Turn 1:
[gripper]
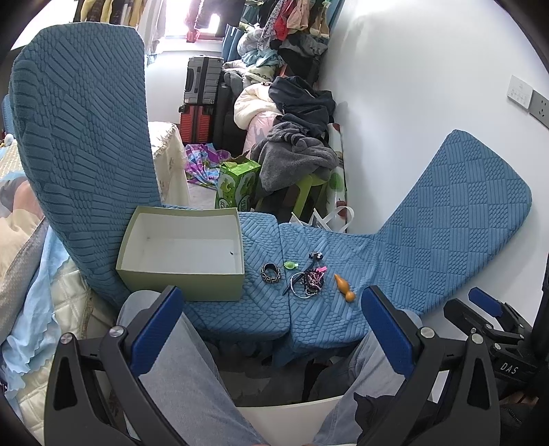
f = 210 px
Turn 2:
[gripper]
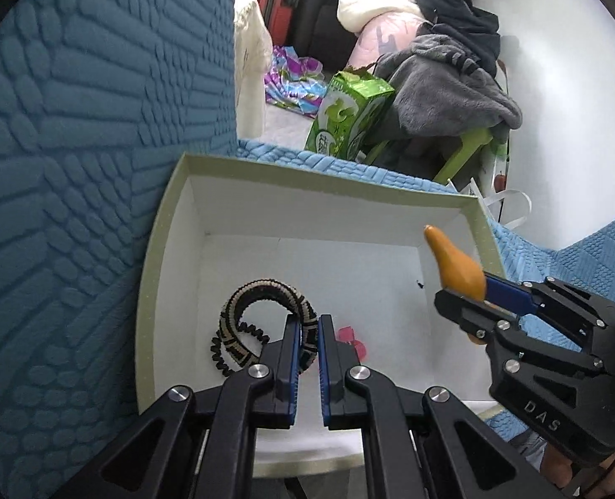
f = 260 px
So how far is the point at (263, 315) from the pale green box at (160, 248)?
Approx. 116 millimetres.

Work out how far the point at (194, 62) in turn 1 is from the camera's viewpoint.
Approx. 1104 millimetres.

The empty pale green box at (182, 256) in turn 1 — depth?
Approx. 474 millimetres.

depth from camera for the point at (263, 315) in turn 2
Approx. 218 millimetres.

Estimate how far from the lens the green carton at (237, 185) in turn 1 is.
Approx. 949 millimetres.

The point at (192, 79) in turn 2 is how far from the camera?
Approx. 130 millimetres.

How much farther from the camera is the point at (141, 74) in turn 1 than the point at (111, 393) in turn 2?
217 millimetres.

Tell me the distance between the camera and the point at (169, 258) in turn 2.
Approx. 141 millimetres.

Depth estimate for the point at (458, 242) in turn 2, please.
Approx. 214 millimetres.

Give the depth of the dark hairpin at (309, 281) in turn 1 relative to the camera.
Approx. 489 millimetres.

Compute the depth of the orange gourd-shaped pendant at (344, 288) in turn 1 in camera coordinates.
Approx. 496 millimetres.

